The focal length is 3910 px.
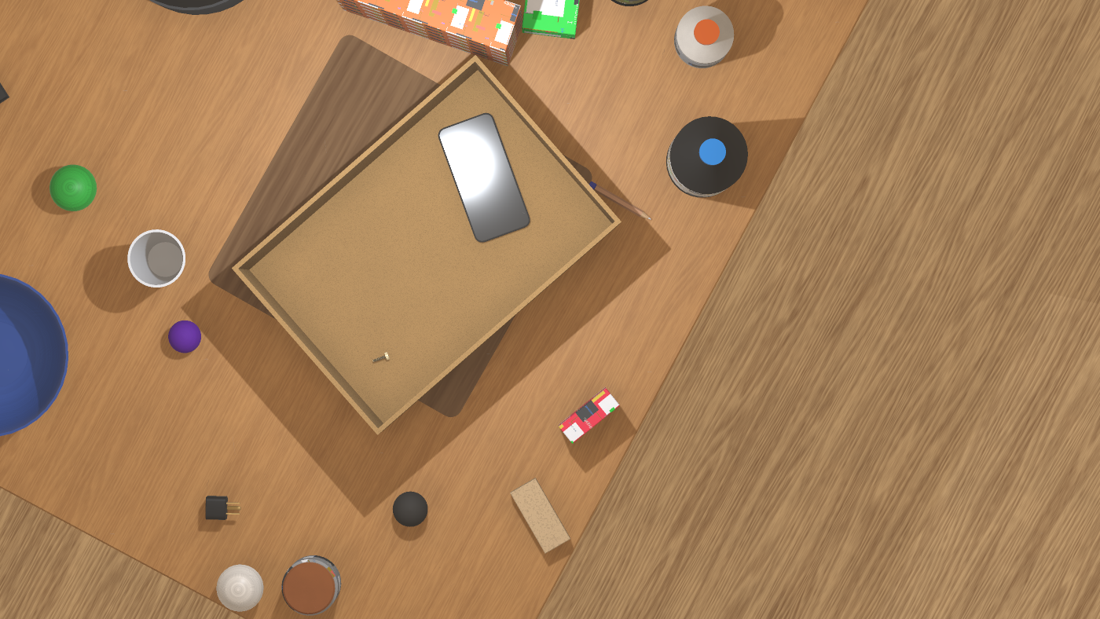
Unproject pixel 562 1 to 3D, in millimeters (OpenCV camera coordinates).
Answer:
(15, -369, 4674)

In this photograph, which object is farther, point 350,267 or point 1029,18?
point 1029,18

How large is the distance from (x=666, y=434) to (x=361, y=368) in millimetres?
1010

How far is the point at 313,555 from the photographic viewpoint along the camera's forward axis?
4.740 metres

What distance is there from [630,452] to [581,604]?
232 millimetres

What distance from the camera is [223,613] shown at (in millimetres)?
5673

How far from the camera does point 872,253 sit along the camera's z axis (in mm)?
5672

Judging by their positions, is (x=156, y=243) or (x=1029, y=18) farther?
(x=1029, y=18)

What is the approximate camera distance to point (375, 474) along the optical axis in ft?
15.601

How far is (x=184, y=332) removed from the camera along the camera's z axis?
4.716 m

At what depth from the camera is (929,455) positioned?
5672 millimetres

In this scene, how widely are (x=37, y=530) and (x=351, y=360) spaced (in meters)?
1.081

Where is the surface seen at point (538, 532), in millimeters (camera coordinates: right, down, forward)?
(-14, 269, 4730)

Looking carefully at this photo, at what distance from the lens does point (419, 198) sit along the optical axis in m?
4.751

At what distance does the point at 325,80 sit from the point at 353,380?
366mm

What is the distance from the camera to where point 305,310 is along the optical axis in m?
4.751
